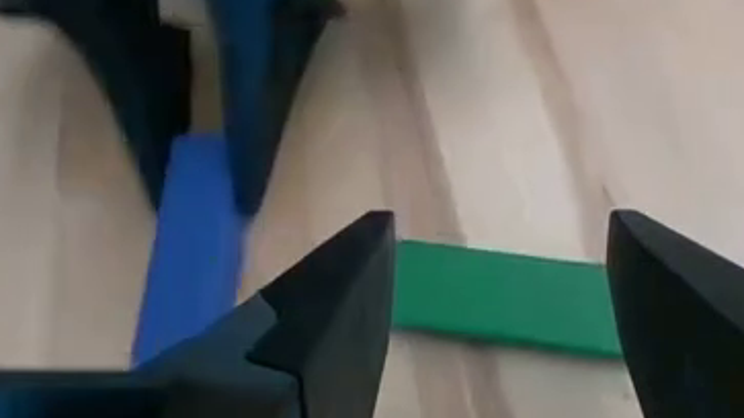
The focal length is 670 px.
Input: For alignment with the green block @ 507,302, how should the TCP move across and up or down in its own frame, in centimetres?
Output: You'd move 0.9 cm right and 5.4 cm down.
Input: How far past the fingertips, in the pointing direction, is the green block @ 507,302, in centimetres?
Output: The green block @ 507,302 is 5.6 cm ahead.
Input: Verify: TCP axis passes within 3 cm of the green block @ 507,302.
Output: Nope.
